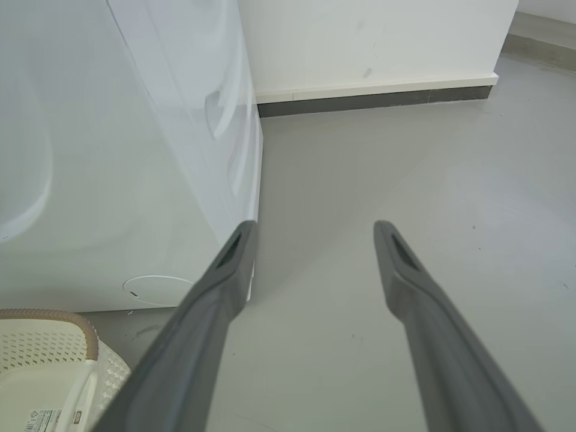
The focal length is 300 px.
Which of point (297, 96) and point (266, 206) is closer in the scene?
point (266, 206)

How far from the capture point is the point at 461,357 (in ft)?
0.199

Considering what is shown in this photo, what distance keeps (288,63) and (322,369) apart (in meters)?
0.727

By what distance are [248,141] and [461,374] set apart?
1.923 feet

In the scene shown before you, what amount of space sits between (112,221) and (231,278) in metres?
0.290

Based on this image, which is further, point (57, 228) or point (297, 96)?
point (297, 96)

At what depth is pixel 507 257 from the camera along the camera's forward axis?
522 mm

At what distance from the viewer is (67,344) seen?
0.435m

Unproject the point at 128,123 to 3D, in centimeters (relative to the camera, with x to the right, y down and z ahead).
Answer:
(-12.1, -7.0, 23.1)

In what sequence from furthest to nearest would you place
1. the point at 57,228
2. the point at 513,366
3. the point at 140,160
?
the point at 513,366, the point at 57,228, the point at 140,160

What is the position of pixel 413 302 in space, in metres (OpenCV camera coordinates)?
(0.034, 0.024, 0.079)

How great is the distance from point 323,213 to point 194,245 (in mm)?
337

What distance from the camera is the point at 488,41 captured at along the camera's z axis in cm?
70.9

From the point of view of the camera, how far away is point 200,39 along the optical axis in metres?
0.352

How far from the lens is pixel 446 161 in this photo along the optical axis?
27.55 inches

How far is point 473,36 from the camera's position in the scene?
70.2 cm

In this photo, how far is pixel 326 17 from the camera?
693 mm

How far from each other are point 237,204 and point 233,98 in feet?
0.617

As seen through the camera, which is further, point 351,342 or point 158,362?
point 351,342

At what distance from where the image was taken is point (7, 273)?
1.319 feet

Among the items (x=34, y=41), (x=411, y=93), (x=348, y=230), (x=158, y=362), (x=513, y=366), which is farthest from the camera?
(x=411, y=93)

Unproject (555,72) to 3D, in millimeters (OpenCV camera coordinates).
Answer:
(916, -495, 908)

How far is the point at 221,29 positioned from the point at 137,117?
1.035ft
